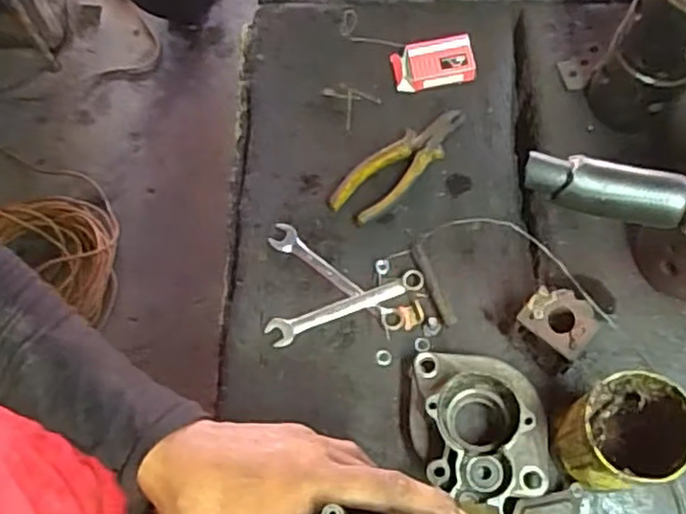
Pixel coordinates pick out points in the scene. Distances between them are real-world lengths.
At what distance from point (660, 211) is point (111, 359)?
324mm

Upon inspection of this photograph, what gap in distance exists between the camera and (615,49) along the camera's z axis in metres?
0.601

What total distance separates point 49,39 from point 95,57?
0.115m

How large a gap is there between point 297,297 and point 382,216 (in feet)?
0.367

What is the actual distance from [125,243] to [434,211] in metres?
1.124

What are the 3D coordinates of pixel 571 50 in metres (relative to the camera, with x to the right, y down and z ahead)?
(0.238, -0.215, 0.710)

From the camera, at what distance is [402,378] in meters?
0.593

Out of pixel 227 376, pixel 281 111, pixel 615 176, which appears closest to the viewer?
pixel 615 176

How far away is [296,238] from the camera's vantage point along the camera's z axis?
0.641 meters

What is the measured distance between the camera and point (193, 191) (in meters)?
1.614

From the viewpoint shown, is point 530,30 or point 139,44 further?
point 139,44

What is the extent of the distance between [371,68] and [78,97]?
1.220 meters

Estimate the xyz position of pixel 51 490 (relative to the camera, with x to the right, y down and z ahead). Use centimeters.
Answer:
(-22.1, 17.7, 52.5)

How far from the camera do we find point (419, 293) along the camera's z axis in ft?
2.019

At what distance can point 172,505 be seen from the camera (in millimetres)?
361

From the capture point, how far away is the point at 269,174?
2.201 ft

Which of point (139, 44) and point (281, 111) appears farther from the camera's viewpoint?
point (139, 44)

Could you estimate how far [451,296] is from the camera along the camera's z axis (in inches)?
24.78

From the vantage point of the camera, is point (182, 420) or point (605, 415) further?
point (605, 415)

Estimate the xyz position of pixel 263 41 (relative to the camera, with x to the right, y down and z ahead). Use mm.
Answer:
(-81, -222, 713)

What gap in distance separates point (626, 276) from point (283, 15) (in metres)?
0.433

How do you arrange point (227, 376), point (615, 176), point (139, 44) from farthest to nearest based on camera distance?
point (139, 44) → point (227, 376) → point (615, 176)

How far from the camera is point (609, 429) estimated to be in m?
0.540
